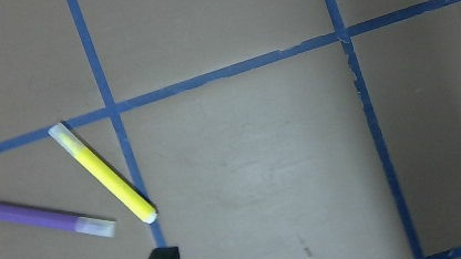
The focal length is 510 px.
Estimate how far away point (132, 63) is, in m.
0.501
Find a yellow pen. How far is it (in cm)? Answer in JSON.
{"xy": [139, 205], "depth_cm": 50.4}
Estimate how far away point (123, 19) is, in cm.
49.9
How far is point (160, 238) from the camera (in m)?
0.513
